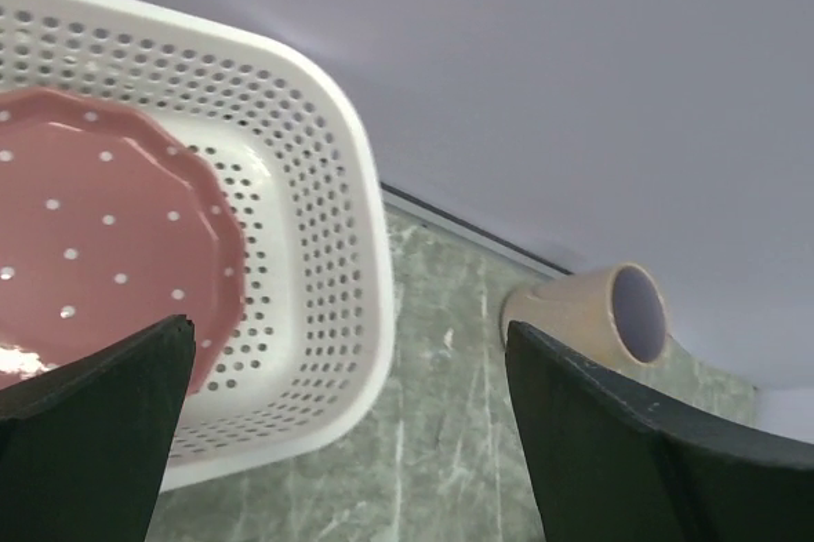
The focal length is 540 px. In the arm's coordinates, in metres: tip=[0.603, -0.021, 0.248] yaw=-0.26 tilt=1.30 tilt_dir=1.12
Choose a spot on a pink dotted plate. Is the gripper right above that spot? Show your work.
Pink dotted plate: at (83, 229)
Where the gripper would land: (150, 400)
Offset right in the image: about -0.054 m
Offset up in the image: about 0.090 m
Image right, in the arm's axes = (cos(yaw), sin(yaw)) = (cos(-0.26), sin(-0.26)) = (0.966, -0.257)
Image up, in the arm's axes = (-sin(yaw), cos(yaw)) = (0.257, 0.966)
Move = offset right * image right + offset up * image up = -0.054 * (0.966, -0.257) + 0.090 * (0.257, 0.966) = (-0.029, 0.101) m
Target = tip + move = (0.603, -0.021) + (-0.029, 0.101) = (0.574, 0.080) m
Length of the move = sqrt((-0.029)^2 + 0.101^2) = 0.105 m
Lined up (within 0.02 m)? 0.105 >= 0.02, so no
